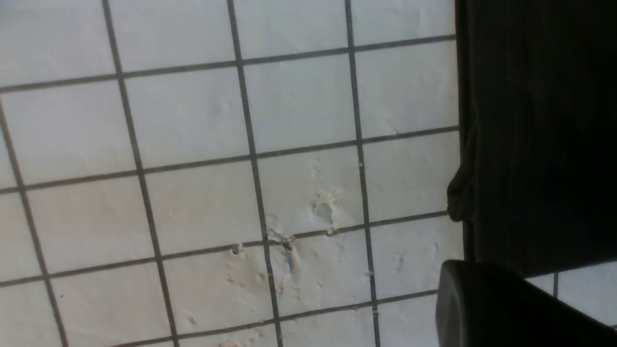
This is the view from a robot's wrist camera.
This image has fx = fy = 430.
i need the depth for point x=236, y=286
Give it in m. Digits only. 0.197
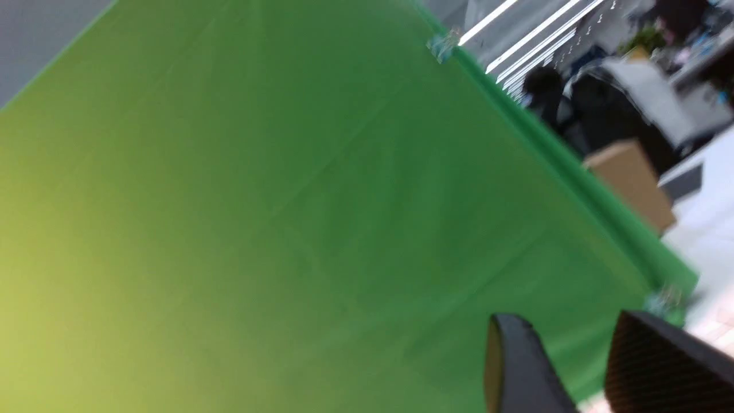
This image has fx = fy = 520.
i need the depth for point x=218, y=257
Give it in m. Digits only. 0.693
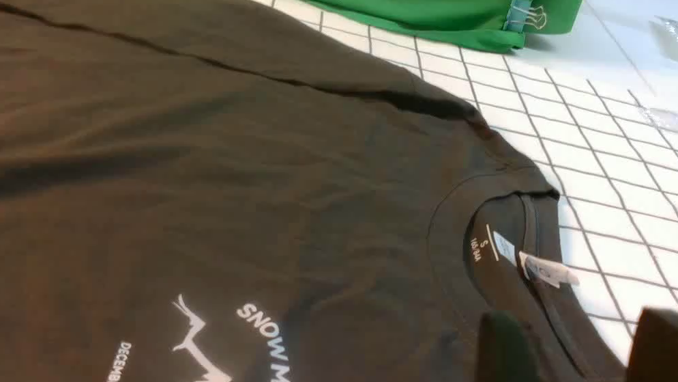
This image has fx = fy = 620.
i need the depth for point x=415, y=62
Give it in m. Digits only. 0.564
